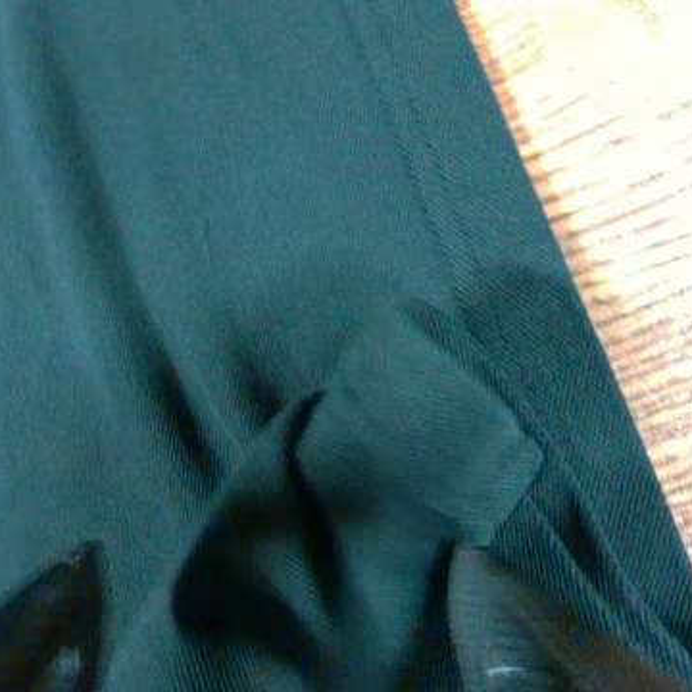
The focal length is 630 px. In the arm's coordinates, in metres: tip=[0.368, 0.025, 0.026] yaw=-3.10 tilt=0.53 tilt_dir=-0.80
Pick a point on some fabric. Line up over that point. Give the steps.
Fabric: pixel (133, 296)
Going straight down, the gripper lands at: (356, 509)
Offset right in the image ≈ -0.054 m
Offset up in the image ≈ 0.043 m
Image right, in the arm's axes = (cos(yaw), sin(yaw)) = (cos(-3.10), sin(-3.10)) = (-0.999, -0.042)
Image up, in the arm's axes = (-sin(yaw), cos(yaw)) = (0.042, -0.999)
Move = offset right × image right + offset up × image up = -0.054 × (-0.999, -0.042) + 0.043 × (0.042, -0.999) = (0.056, -0.041) m
Target = tip + move = (0.368, 0.025) + (0.056, -0.041) = (0.424, -0.016) m
Distance to move = √(0.056² + (-0.041)²) = 0.069 m
Already lined up (within 0.02 m)? 0.069 ≥ 0.02, so no
